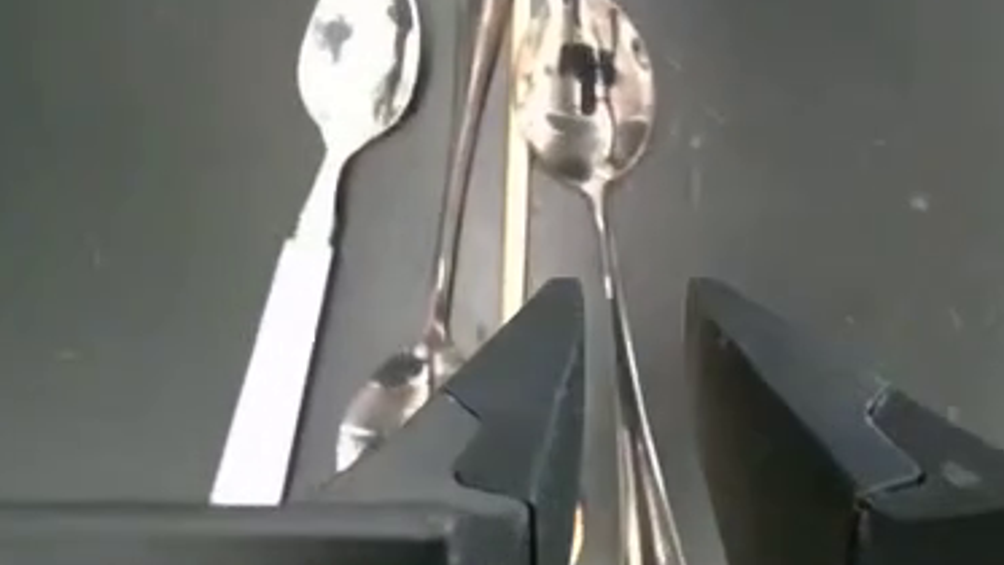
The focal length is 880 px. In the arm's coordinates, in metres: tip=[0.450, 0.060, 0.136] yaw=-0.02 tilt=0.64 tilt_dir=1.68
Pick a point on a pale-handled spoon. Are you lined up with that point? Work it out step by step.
Pale-handled spoon: pixel (345, 100)
Where the gripper would land, going straight down: (657, 376)
Offset right in the picture ≈ -0.085 m
Offset up in the picture ≈ 0.074 m
Picture right, in the arm's axes = (cos(yaw), sin(yaw)) = (cos(-0.02), sin(-0.02)) = (1.000, -0.020)
Picture up, in the arm's axes = (-sin(yaw), cos(yaw)) = (0.020, 1.000)
Move = offset right * picture right + offset up * picture up = -0.085 * (1.000, -0.020) + 0.074 * (0.020, 1.000) = (-0.084, 0.076) m
New position = tip + move = (0.450, 0.060) + (-0.084, 0.076) = (0.366, 0.136) m
Length of the move = sqrt((-0.084)^2 + 0.076^2) = 0.113 m
Lined up (within 0.02 m)? 0.113 >= 0.02, so no
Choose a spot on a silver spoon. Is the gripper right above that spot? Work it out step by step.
Silver spoon: pixel (593, 100)
Where the gripper would land, going straight down: (657, 376)
Offset right in the picture ≈ -0.017 m
Offset up in the picture ≈ 0.077 m
Picture right, in the arm's axes = (cos(yaw), sin(yaw)) = (cos(-0.02), sin(-0.02)) = (1.000, -0.020)
Picture up, in the arm's axes = (-sin(yaw), cos(yaw)) = (0.020, 1.000)
Move = offset right * picture right + offset up * picture up = -0.017 * (1.000, -0.020) + 0.077 * (0.020, 1.000) = (-0.015, 0.077) m
New position = tip + move = (0.450, 0.060) + (-0.015, 0.077) = (0.435, 0.137) m
Length of the move = sqrt((-0.015)^2 + 0.077^2) = 0.078 m
Lined up (within 0.02 m)? 0.078 >= 0.02, so no
